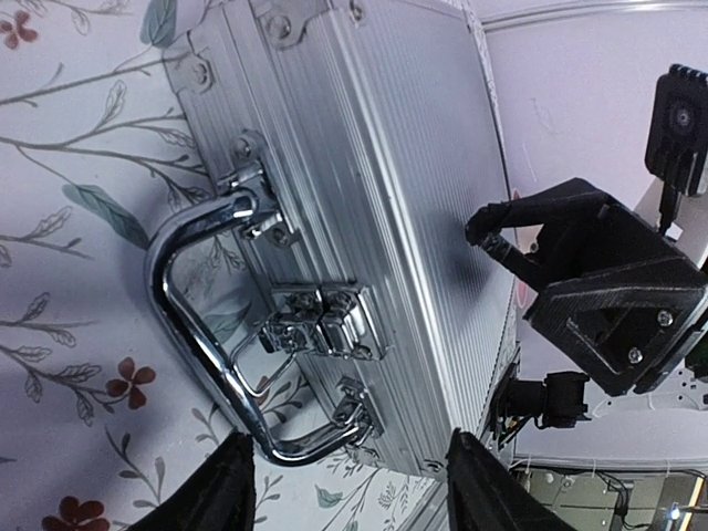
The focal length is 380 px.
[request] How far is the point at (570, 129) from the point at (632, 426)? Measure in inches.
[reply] Taking depth into account, the point at (570, 129) and the point at (632, 426) are 25in apart.
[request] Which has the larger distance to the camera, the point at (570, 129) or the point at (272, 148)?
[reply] Between the point at (272, 148) and the point at (570, 129), the one that lies farther from the camera is the point at (570, 129).
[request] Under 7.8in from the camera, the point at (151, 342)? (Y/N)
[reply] Y
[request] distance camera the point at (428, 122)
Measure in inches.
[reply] The depth at the point at (428, 122) is 5in.
